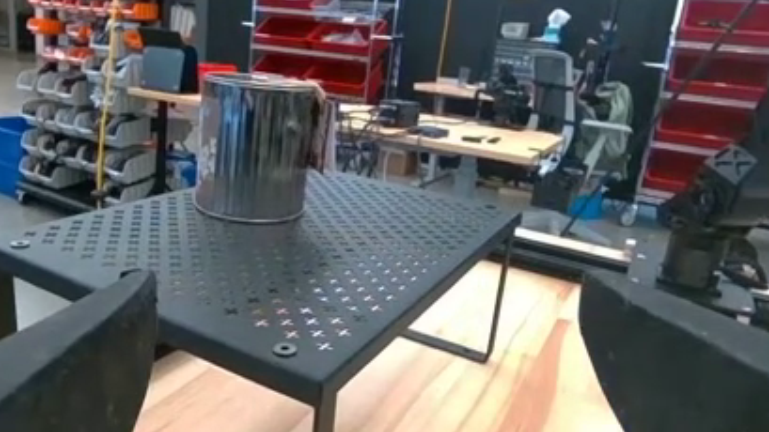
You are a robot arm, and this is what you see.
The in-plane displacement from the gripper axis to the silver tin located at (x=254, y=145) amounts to 5.3 cm to the left and 4.6 cm down.
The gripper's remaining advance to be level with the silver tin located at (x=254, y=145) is 27.9 cm.
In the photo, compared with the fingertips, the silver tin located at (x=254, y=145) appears higher.
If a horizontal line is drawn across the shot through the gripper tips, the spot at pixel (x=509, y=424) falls below it.
